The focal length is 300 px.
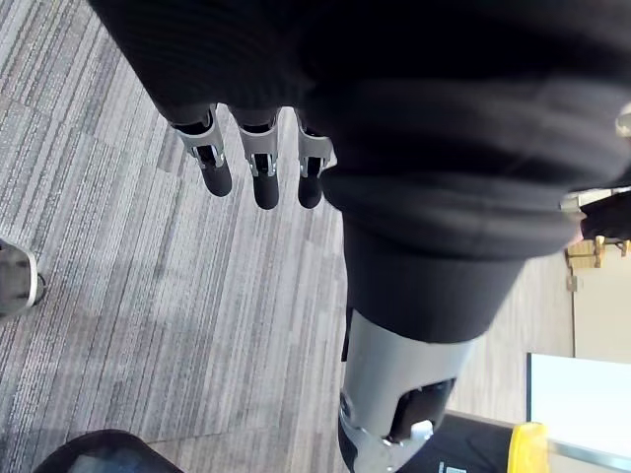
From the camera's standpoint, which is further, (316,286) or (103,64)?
(316,286)

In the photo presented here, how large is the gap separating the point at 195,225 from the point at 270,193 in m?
0.406

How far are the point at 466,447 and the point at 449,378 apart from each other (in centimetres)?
99.8

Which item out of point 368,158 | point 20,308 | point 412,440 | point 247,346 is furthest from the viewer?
point 247,346

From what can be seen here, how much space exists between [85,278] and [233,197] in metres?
0.278

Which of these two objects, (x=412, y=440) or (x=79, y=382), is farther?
(x=79, y=382)

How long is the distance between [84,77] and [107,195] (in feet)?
0.573

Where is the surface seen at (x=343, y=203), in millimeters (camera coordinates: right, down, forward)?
(4, -9, 62)

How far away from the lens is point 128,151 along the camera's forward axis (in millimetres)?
470

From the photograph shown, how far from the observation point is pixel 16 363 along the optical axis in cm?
36.3

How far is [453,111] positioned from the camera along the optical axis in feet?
0.154

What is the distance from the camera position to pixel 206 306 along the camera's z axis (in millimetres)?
546

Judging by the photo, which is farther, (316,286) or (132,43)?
(316,286)

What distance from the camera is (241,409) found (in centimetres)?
58.4

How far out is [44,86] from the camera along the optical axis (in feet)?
1.327

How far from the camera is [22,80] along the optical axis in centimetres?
38.7

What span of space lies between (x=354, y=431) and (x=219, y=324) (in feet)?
1.745

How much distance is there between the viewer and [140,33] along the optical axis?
2.59 inches

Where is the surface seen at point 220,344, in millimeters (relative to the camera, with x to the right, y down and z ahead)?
(-193, 184, 560)

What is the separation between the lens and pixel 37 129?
0.397 m

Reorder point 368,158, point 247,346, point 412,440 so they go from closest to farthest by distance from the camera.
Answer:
point 368,158 → point 412,440 → point 247,346

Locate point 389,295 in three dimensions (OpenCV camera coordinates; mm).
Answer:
(14, 10, 63)
